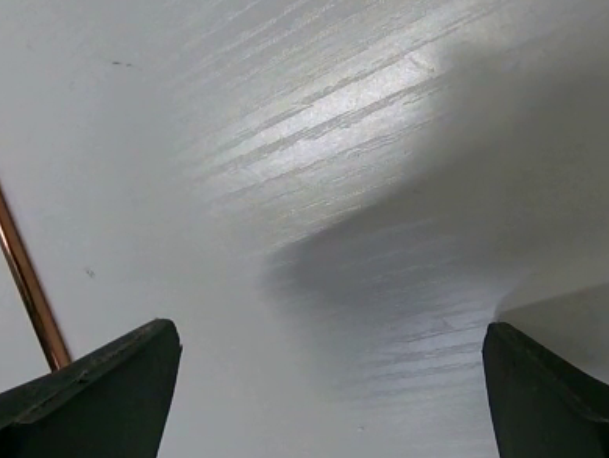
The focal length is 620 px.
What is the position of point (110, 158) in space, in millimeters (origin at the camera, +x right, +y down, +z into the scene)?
(-57, -21, 186)

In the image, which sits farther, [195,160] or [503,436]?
[195,160]

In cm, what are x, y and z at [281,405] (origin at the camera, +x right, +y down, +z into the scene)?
(-0.7, 5.5, 18.8)

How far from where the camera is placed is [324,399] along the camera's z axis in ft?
0.587

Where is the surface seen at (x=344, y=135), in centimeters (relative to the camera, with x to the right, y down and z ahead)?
(1.0, -2.2, 14.7)

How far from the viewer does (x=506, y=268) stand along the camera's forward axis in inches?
5.47

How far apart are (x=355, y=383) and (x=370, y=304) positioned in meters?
0.027

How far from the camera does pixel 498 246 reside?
0.453 ft

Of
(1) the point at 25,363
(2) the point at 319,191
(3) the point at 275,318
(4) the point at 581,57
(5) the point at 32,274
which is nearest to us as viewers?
(4) the point at 581,57

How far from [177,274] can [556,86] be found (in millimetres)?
120

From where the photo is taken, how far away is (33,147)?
0.200 meters

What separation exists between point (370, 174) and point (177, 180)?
0.059 metres

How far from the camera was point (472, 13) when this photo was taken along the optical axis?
4.90 inches

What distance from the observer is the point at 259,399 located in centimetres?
19.2

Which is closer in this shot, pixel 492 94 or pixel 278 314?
pixel 492 94

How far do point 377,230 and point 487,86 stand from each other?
4.4 cm

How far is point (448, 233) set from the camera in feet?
0.469

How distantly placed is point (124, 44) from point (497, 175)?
0.104 m

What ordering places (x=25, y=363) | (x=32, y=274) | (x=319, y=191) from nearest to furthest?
(x=319, y=191), (x=32, y=274), (x=25, y=363)

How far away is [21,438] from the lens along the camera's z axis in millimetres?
83

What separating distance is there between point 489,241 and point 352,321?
45 millimetres

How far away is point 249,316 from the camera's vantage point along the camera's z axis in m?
0.182

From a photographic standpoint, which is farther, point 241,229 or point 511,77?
point 241,229
